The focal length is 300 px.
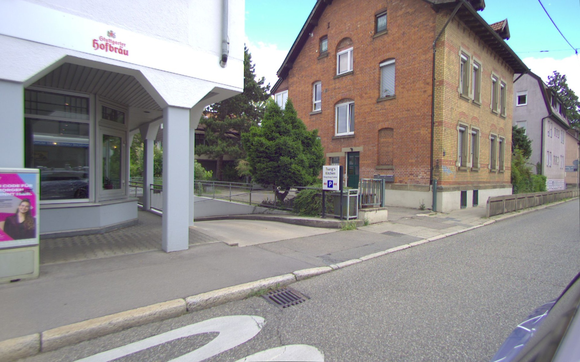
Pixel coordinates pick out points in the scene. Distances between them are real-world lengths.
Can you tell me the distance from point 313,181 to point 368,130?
19.8 ft

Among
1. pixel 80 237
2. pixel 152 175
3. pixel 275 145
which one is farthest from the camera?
pixel 152 175

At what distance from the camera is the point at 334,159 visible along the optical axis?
17.8 metres

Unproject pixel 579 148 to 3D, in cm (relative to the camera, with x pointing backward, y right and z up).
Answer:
(-4420, 4325, 411)

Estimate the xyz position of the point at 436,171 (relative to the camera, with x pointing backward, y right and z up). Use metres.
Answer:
(-13.08, 6.55, 0.27)

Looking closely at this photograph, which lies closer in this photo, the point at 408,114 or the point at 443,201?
the point at 443,201

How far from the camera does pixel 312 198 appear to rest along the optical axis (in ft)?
33.2

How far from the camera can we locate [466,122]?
14370 millimetres

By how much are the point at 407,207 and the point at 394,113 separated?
176 inches

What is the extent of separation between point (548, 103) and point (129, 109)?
35005mm

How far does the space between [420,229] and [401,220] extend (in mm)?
1404

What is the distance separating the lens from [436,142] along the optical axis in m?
13.1

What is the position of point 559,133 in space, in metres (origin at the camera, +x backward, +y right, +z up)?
(-31.50, 28.76, 4.45)

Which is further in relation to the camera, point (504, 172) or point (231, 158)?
point (231, 158)

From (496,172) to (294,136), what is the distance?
13.5 metres

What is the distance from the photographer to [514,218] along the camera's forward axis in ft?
40.2

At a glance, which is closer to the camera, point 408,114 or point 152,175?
point 408,114

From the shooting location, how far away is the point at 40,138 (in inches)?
556

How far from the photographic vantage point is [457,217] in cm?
1135

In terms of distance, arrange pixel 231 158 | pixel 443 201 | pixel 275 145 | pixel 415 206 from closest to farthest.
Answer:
pixel 275 145 → pixel 443 201 → pixel 415 206 → pixel 231 158

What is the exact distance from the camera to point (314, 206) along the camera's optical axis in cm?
1003

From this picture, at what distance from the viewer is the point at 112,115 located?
28.6ft

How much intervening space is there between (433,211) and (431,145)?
9.29ft
